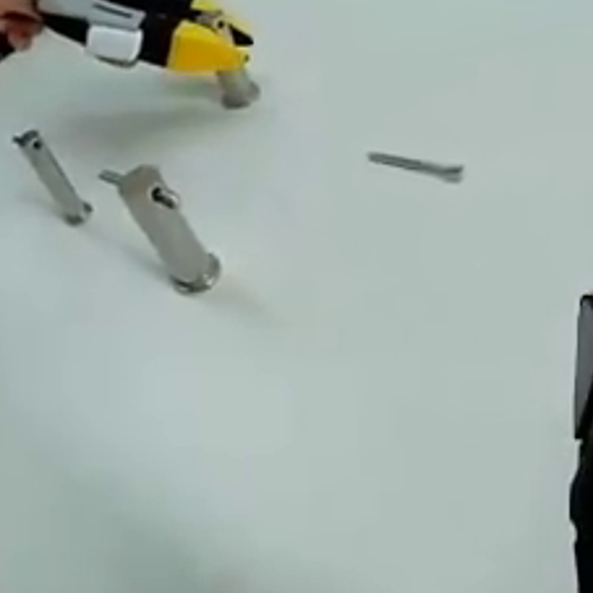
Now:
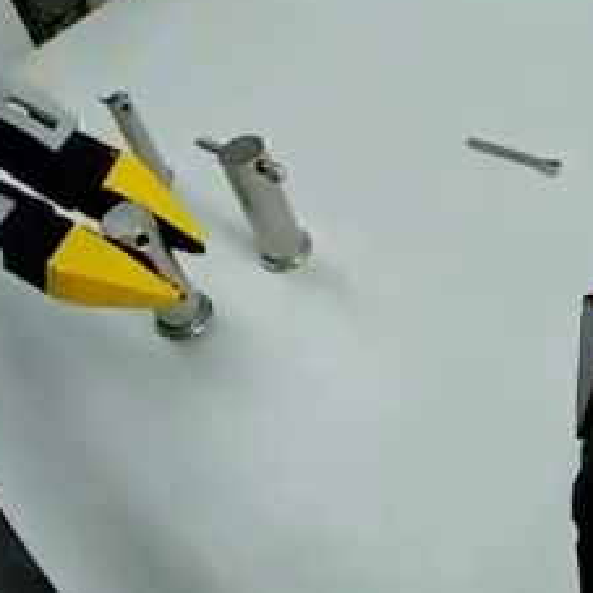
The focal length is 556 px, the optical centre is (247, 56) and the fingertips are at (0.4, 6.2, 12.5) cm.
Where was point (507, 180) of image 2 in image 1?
[411, 191]
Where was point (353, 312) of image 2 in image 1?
[267, 330]
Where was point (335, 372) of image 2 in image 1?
[249, 387]
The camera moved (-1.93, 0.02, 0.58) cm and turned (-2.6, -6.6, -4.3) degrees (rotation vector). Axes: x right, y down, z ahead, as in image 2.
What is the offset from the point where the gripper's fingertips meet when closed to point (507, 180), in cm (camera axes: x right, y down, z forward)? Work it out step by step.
Same point in image 1: (411, 191)
Lens distortion: too large to triangulate
Depth ~ 23.6 cm
Right of the camera ~ 12.2 cm
Down from the camera ~ 5.8 cm
Offset = (right, down, depth) - fingertips = (12.2, 5.8, 23.6) - (0.4, 6.2, 12.5) = (11.8, -0.4, 11.1) cm
Between the fingers? no
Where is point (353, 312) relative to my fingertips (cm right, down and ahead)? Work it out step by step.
Same point in image 1: (267, 330)
Lens distortion: too large to triangulate
Depth ~ 20.5 cm
Right of the camera ~ 4.3 cm
Down from the camera ~ 10.3 cm
Offset = (right, down, depth) - fingertips = (4.3, 10.3, 20.5) - (0.4, 6.2, 12.5) = (3.9, 4.1, 8.0) cm
Between the fingers? no
